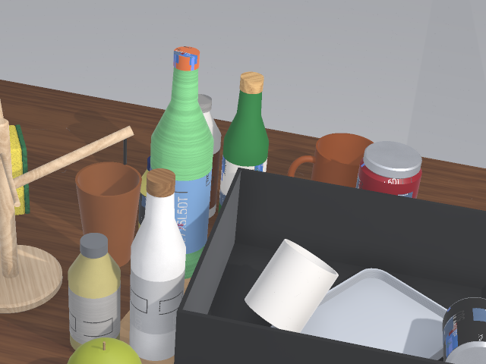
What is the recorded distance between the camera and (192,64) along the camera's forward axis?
1038 millimetres

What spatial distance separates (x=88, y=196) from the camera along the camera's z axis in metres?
1.050

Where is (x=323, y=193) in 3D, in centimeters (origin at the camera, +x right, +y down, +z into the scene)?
(10.3, 1.5, 117.6)

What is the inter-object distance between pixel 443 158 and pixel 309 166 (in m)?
1.551

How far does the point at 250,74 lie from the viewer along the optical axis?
1169 mm

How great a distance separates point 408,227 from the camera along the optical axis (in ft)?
3.854

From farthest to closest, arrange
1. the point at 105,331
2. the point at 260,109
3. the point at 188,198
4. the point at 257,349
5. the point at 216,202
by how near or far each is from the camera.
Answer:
the point at 216,202, the point at 260,109, the point at 188,198, the point at 105,331, the point at 257,349

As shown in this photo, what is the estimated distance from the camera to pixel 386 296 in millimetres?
1168

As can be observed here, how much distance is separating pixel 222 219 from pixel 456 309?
0.292 meters

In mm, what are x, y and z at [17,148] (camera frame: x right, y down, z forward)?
(-272, -41, 1101)

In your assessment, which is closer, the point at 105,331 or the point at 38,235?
the point at 105,331

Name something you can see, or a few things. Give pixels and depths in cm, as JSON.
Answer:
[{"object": "mug", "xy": [291, 287], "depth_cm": 103.9}]

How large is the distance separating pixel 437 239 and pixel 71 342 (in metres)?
0.477

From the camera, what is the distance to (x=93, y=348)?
94.6 centimetres

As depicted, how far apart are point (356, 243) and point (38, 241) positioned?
423mm

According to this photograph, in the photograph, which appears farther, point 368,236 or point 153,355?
point 368,236

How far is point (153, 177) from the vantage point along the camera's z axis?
3.095 ft

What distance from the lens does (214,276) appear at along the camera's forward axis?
111.8 centimetres
